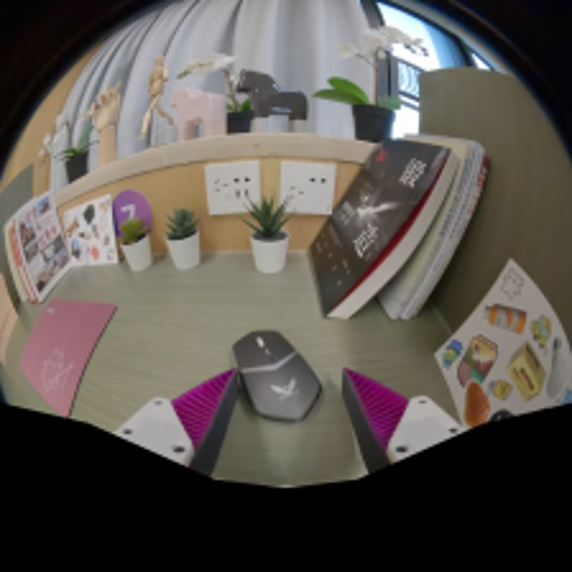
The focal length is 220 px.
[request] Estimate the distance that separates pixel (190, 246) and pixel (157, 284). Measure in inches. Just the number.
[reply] 3.3
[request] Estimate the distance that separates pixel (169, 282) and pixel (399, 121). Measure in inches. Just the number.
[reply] 40.7
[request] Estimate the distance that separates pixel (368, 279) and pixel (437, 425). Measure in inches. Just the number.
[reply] 7.2
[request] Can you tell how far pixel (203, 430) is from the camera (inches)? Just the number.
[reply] 3.2
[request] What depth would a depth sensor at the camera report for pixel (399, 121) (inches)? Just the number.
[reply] 26.2
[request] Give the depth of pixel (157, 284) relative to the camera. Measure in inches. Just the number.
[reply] 12.6
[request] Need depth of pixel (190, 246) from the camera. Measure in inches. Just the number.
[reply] 13.2
